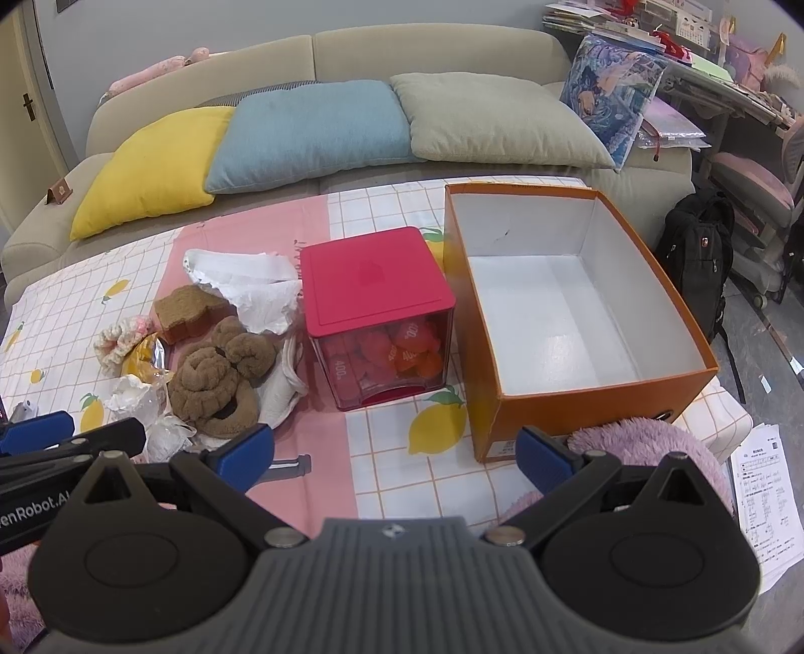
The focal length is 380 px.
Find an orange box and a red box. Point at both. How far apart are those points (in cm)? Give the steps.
Orange box: at (573, 328), depth ≈ 41.9 cm
Red box: at (378, 296), depth ≈ 30.1 cm
Gap across the image ≈ 22.9 cm
Depth gap = 41.9 - 30.1 = 11.8 cm
Total distance = √(gap across the image² + depth gap²) = √(22.9² + 11.8²) = 25.8 cm
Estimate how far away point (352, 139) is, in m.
0.636
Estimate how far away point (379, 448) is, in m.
0.339
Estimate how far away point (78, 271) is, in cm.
58.0
